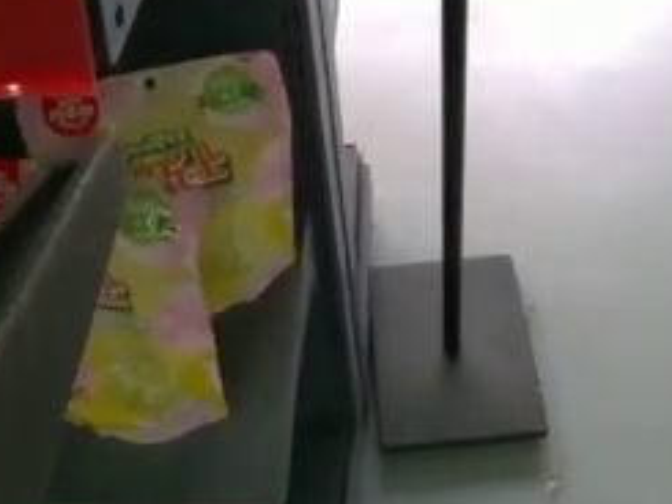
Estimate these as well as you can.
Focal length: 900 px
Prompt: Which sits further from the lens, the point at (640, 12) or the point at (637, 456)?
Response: The point at (640, 12)

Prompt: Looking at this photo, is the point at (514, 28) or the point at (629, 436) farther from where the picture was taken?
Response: The point at (514, 28)

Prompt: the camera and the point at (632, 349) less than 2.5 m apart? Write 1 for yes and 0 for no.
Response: 1

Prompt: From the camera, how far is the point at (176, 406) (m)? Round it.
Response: 0.6 m

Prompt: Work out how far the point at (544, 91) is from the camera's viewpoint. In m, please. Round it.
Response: 1.6 m

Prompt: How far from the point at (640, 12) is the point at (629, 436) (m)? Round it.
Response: 0.9 m

